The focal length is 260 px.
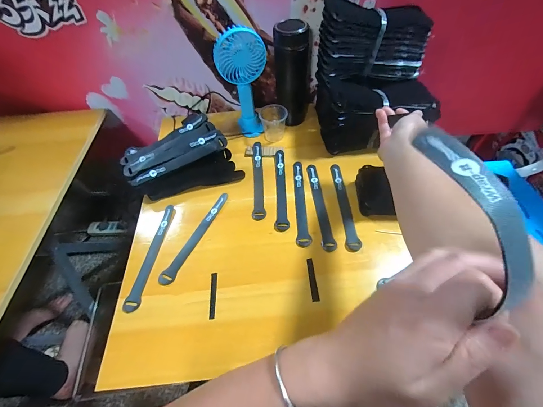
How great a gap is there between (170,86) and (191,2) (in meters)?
0.21

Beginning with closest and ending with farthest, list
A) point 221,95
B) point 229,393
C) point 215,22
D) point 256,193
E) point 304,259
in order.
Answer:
1. point 229,393
2. point 304,259
3. point 256,193
4. point 215,22
5. point 221,95

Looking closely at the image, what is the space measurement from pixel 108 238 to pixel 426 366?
1.23 metres

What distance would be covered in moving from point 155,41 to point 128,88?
0.16 m

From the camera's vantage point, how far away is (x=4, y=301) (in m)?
0.40

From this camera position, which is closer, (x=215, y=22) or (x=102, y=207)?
(x=215, y=22)

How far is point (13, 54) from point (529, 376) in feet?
3.44

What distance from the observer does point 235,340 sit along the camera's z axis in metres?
0.37

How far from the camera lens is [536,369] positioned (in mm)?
137

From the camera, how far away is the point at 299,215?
49.3 centimetres

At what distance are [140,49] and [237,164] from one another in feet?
1.25

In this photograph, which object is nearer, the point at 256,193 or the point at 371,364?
the point at 371,364

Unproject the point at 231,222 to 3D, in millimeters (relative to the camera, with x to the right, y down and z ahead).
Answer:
(-77, 36, 492)

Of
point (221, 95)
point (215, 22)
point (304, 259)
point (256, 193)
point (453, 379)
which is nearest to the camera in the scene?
point (453, 379)

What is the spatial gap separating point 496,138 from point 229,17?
123.7cm

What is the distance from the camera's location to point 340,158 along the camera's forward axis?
58.4 centimetres

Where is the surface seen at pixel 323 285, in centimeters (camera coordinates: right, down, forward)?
(8.3, 13.1, 41.2)

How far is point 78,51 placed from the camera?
2.090 feet

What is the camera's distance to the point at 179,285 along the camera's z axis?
16.83 inches

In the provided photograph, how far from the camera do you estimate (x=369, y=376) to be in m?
0.15

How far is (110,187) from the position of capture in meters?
1.09

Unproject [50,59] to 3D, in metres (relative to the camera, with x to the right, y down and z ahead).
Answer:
(-0.555, -0.362, 0.644)

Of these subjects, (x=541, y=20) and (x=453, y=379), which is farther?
(x=541, y=20)
